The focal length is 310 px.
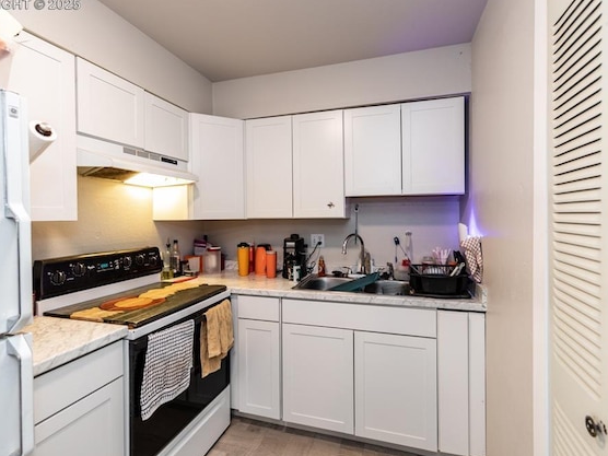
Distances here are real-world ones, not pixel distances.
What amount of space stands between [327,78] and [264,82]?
0.52 m

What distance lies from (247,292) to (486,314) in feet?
4.58

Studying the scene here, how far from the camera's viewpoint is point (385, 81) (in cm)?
219

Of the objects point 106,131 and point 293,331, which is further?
point 293,331

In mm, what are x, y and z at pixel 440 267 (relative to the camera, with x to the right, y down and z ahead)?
(816, 235, 1895)

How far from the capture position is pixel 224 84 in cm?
259

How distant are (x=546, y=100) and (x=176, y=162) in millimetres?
2047

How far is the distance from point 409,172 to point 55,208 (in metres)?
2.03

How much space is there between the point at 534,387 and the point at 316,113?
6.55 ft

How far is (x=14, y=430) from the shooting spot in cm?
81

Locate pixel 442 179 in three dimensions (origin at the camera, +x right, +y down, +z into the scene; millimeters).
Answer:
(922, -324, 2094)

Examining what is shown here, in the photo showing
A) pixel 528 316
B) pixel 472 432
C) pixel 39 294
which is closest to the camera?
pixel 528 316

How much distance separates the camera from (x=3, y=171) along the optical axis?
770 mm

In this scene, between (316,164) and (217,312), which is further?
(316,164)

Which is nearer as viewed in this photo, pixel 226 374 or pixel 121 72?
pixel 121 72

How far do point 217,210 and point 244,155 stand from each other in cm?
50

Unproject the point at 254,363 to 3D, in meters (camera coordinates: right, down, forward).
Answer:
(-0.34, 0.91, 2.09)

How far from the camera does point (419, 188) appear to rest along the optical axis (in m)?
2.13

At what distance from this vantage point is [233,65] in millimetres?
2308

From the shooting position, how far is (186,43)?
202 centimetres

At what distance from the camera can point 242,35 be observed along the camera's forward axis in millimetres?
1927

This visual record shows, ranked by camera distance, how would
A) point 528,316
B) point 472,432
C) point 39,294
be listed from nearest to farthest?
point 528,316
point 39,294
point 472,432

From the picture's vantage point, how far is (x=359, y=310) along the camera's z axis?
1.88 metres
